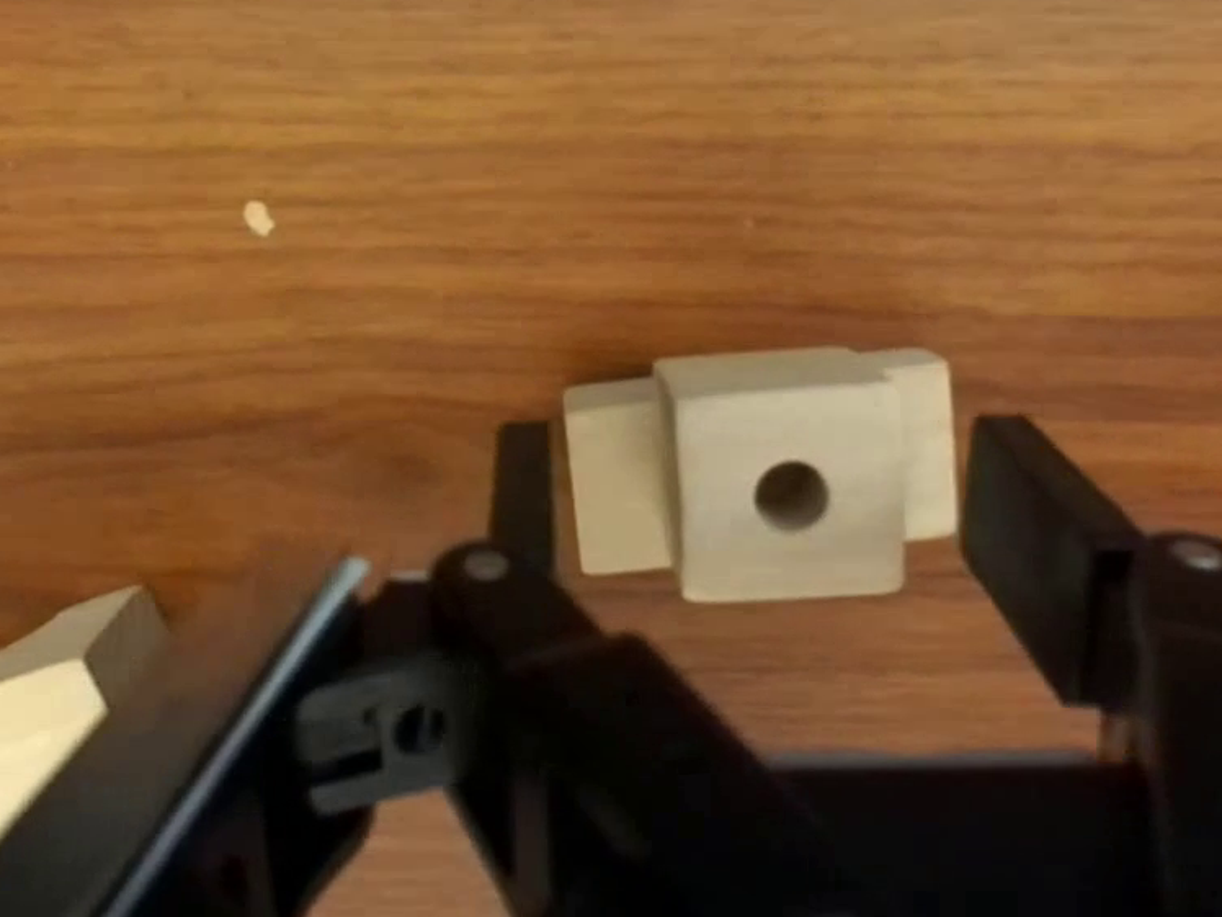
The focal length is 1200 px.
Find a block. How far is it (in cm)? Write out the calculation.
Pixel: (780, 417)
Opposite edges: (674, 483), (906, 467)
Span in the image = √((906 − 674)² + (483 − 467)²) = 233 px
True span ≈ 3.2 cm
Distance from the camera = focal length × true span ÷ span in the image = 1200 × 3.2 ÷ 233 = 16.5 cm
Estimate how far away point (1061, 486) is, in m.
0.143
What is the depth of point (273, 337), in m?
0.205
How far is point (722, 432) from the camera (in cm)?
16.5
